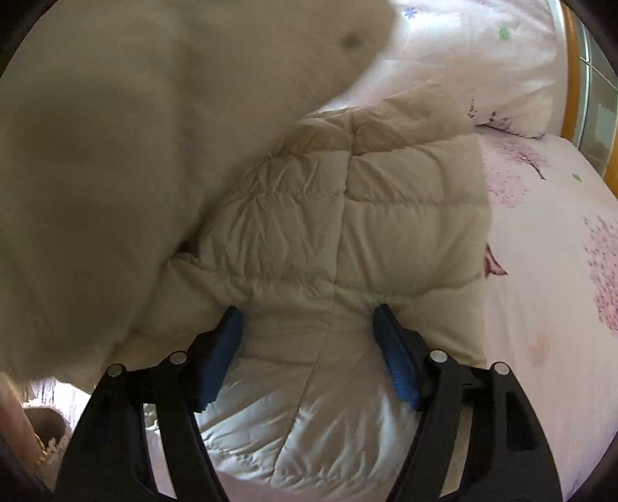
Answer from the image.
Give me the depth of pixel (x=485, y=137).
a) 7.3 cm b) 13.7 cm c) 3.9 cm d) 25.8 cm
d
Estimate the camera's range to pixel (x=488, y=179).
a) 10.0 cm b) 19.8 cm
b
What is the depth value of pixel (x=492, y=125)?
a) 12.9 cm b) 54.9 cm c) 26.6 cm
c
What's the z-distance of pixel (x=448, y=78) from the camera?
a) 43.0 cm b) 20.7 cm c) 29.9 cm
b
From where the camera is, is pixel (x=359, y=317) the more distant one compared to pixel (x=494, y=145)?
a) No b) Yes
a
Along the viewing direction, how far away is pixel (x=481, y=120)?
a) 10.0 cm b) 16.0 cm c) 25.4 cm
c
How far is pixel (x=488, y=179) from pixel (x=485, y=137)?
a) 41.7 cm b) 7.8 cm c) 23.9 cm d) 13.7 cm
d
